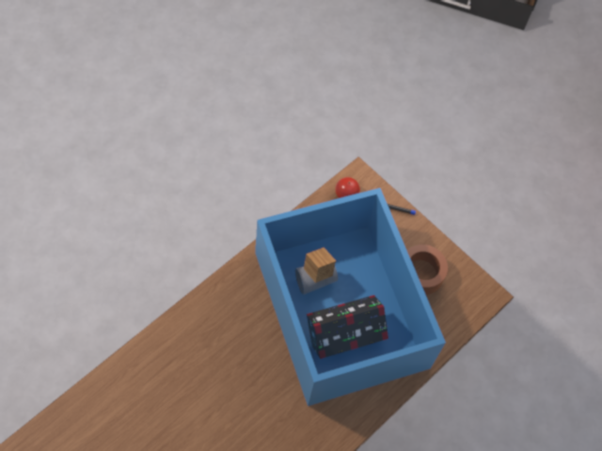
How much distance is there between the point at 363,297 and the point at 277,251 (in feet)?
0.779

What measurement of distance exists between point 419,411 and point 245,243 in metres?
0.778

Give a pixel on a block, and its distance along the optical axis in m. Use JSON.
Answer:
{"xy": [319, 265], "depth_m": 2.129}

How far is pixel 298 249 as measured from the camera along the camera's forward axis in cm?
227.5

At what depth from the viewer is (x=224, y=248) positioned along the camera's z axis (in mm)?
3077

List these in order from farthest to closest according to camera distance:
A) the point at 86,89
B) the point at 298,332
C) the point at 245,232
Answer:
the point at 86,89
the point at 245,232
the point at 298,332

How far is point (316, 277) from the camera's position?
2.145 metres

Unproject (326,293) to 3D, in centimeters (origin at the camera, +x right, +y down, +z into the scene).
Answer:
(6.2, 16.2, 222.6)

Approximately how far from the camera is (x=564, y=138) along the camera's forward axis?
3.376 metres

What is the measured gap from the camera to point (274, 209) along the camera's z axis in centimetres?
315.8

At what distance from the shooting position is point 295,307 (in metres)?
2.203

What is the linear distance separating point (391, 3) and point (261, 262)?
1.756 meters

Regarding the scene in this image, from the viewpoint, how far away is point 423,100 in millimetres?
3412

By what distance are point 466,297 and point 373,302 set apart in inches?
10.25

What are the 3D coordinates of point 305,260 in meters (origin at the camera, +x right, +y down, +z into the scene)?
(0.010, 0.082, 2.166)

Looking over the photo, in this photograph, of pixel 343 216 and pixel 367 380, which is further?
pixel 343 216

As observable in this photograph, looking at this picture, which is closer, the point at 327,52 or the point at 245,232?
the point at 245,232

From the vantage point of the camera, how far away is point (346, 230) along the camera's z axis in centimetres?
229.4
